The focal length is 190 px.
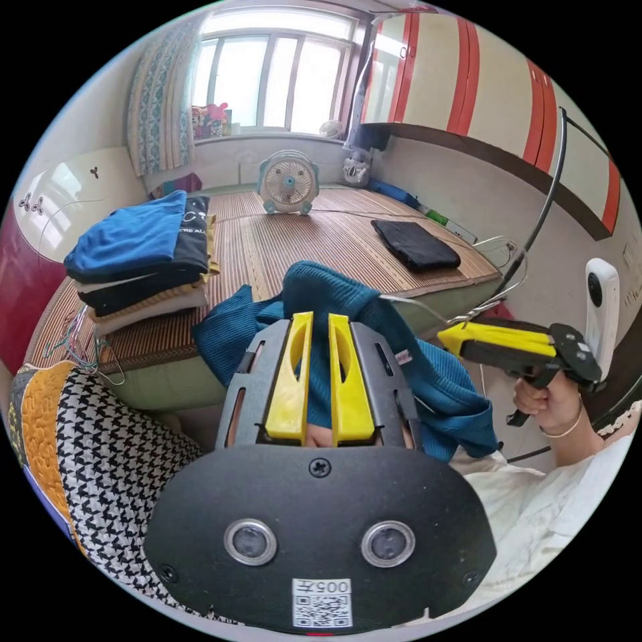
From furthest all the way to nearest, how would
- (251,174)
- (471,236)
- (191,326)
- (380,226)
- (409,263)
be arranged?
(251,174) > (471,236) > (380,226) > (409,263) > (191,326)

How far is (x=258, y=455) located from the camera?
0.159ft

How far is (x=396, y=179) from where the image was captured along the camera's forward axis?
66.17 inches

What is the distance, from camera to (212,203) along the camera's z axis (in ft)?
3.468

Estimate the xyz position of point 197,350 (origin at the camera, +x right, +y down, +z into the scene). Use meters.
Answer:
(-0.292, 0.058, 0.379)

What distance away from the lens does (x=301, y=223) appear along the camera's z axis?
0.858 meters

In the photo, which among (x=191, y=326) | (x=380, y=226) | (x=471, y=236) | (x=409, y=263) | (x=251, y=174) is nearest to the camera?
(x=191, y=326)

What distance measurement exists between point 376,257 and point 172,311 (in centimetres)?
71.9

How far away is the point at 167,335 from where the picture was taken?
0.383m

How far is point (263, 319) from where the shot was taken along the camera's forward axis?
16.74 inches

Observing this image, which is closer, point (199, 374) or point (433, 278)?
point (199, 374)

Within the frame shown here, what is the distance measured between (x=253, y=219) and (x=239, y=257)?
0.398m

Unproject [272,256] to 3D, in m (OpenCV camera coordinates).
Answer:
(-0.179, -0.242, 0.626)

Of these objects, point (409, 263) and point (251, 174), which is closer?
point (409, 263)

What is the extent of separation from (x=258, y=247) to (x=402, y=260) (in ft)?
1.887

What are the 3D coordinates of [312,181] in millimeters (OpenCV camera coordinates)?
(-57, -775, 847)

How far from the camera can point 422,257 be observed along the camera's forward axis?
0.676 meters

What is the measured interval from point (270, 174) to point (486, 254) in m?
1.684

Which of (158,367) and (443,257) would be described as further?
(443,257)

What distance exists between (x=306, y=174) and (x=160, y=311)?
95.0 cm

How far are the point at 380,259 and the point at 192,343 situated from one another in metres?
0.704

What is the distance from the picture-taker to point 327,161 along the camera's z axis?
1.669 m

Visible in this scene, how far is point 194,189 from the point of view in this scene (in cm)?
134.7
